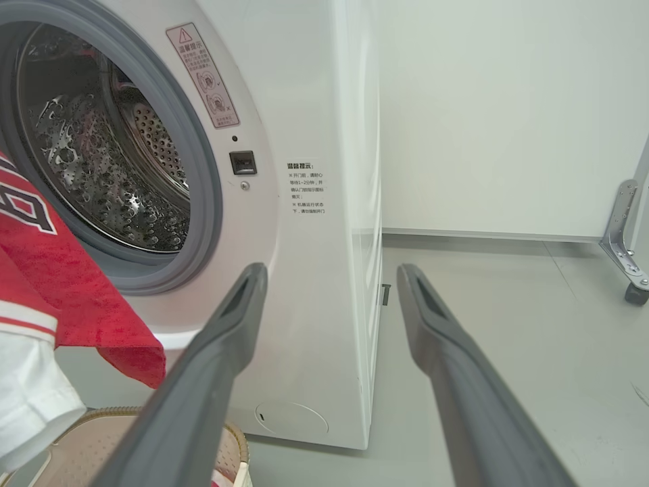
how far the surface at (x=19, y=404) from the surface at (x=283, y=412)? About 35.7 centimetres
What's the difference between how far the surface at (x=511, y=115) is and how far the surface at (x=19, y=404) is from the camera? About 56.9 centimetres
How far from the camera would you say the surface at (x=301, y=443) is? About 53.0 centimetres
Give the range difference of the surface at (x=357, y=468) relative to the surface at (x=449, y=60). About -20.7 centimetres
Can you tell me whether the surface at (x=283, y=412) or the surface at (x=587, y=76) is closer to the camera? The surface at (x=283, y=412)
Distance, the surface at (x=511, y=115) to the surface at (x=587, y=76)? About 15.0 centimetres
